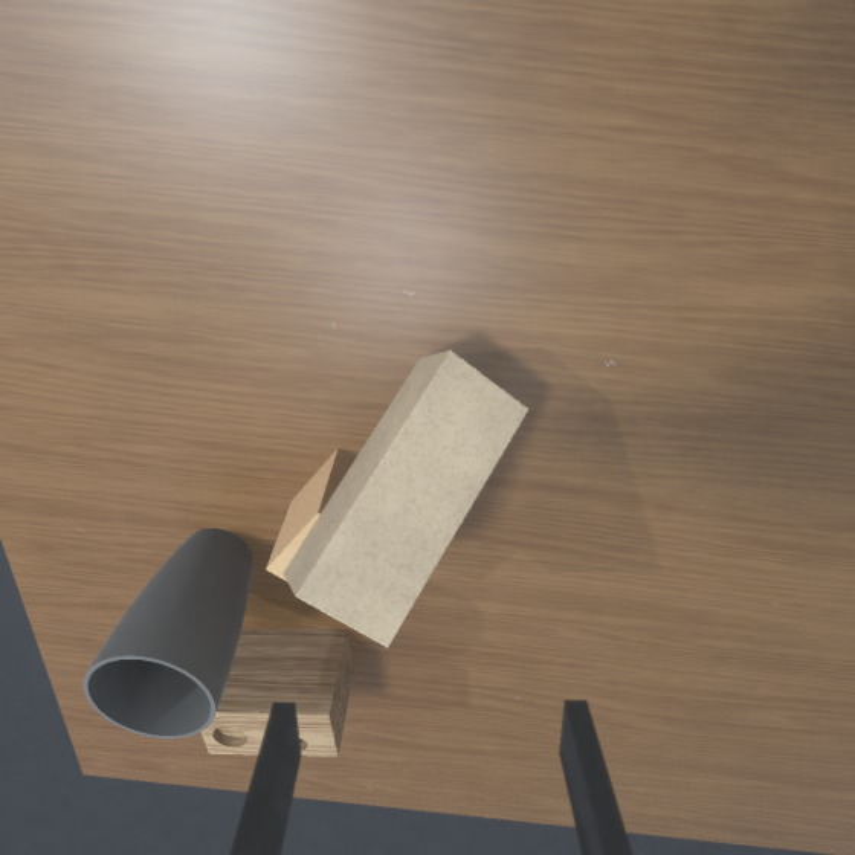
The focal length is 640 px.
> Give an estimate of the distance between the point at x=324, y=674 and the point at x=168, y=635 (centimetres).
~11 centimetres.
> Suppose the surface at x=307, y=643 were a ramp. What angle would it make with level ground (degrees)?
~90°.
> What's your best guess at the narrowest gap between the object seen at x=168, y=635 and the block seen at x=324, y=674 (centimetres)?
~3 centimetres.
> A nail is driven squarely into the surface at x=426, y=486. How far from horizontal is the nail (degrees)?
~52°.
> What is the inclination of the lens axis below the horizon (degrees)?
~58°.
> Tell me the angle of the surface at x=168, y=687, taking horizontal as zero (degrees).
~87°.
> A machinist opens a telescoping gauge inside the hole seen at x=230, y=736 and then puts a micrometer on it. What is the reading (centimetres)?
~2 centimetres.
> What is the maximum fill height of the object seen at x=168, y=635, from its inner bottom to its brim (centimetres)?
~9 centimetres.
